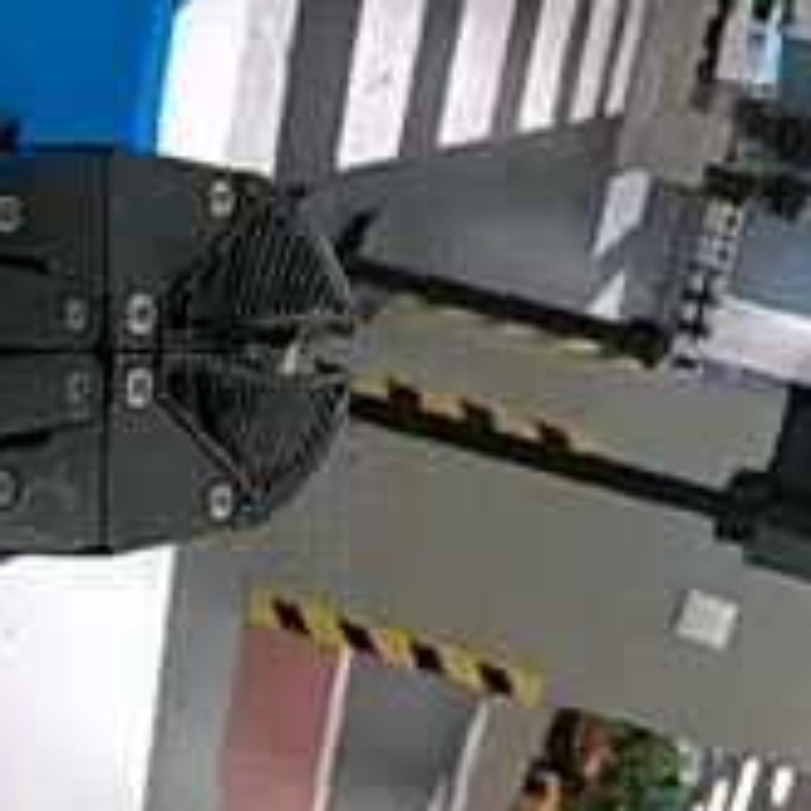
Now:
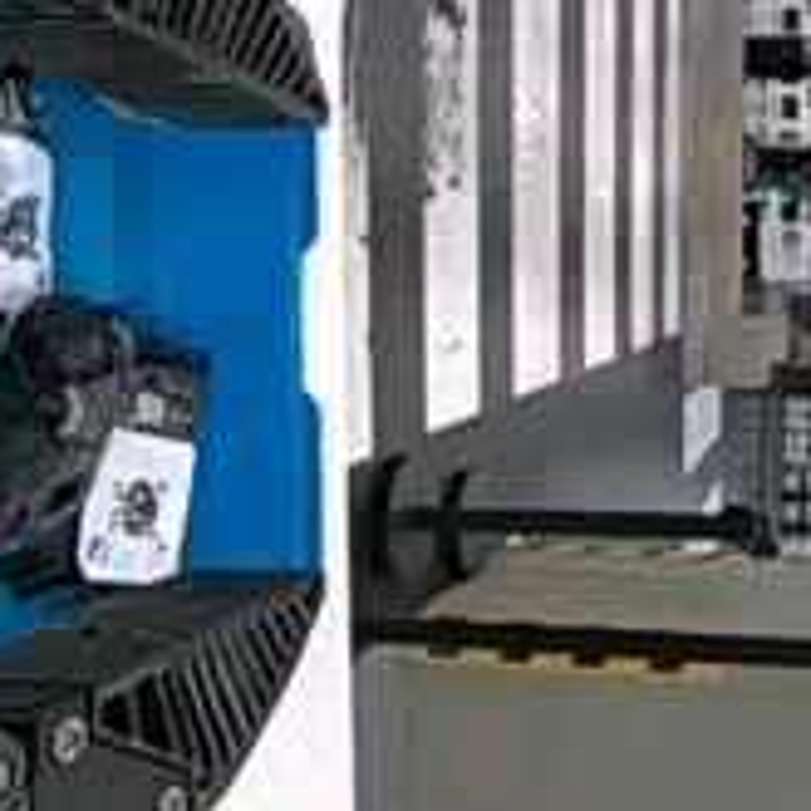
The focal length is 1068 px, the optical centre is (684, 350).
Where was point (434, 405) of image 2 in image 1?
[350, 139]
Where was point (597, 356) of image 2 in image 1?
[532, 120]
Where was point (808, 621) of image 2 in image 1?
[692, 456]
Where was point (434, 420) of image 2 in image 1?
[347, 156]
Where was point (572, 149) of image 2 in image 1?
out of view
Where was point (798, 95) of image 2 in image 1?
out of view
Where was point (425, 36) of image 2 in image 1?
out of view
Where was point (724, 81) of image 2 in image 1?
out of view
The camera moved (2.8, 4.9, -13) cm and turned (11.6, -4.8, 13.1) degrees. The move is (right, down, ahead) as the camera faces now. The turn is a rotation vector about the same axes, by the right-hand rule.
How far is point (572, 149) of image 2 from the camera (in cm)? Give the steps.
In image 1: out of view, so can't triangulate
Estimated depth ~ 421.6 cm
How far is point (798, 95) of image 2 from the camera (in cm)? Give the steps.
In image 1: out of view, so can't triangulate
Estimated depth ~ 975.4 cm
